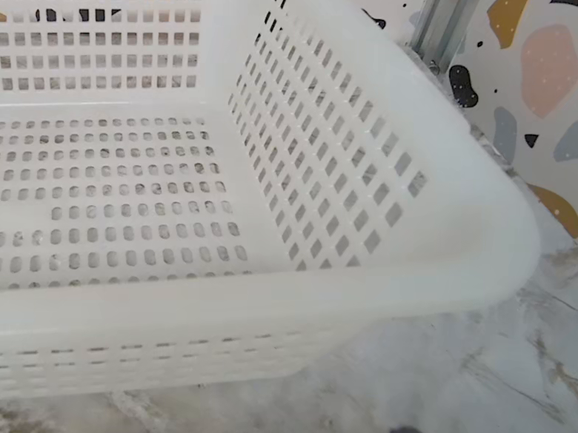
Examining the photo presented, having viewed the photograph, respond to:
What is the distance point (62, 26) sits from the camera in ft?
0.93

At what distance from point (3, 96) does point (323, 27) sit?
20.4cm

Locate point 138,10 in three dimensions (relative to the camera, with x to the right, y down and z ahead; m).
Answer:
(-0.095, -0.123, 0.299)

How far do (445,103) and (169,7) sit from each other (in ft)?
0.62

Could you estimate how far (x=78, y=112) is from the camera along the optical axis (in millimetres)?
306

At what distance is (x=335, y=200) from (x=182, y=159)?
10.9 cm

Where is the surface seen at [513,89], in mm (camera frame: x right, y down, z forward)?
(170, -99, 464)

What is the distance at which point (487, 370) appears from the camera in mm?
260

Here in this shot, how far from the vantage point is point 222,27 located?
321mm

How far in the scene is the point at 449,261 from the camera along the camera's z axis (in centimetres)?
14.3

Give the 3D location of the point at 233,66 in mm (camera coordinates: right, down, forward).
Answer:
(-38, -93, 328)

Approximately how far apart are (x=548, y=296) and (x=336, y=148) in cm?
14.0

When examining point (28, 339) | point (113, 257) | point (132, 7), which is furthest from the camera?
point (132, 7)

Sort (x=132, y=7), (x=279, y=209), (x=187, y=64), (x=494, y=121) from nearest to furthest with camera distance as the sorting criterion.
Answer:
1. (x=279, y=209)
2. (x=132, y=7)
3. (x=187, y=64)
4. (x=494, y=121)

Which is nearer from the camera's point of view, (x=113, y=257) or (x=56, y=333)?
(x=56, y=333)

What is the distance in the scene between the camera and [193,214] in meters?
0.27

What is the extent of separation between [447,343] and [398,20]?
34.1 cm

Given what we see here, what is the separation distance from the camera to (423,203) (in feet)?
0.62

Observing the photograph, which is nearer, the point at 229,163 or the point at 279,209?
the point at 279,209

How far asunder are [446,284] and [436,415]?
0.12 metres

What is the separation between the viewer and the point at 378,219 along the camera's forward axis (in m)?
0.21

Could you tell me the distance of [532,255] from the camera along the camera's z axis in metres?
0.15

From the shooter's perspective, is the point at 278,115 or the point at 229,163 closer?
the point at 278,115
